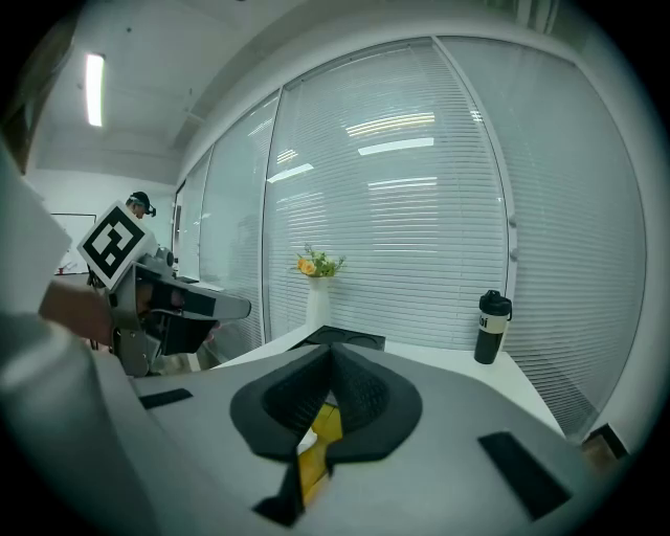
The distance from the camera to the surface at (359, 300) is 59.7 cm.
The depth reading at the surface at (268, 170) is 81.8 cm.
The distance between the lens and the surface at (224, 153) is 112.9 cm.
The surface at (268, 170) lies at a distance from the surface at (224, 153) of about 87.6 cm.
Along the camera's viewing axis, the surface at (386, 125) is 51.1 cm out.
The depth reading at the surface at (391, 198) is 52.9 cm.
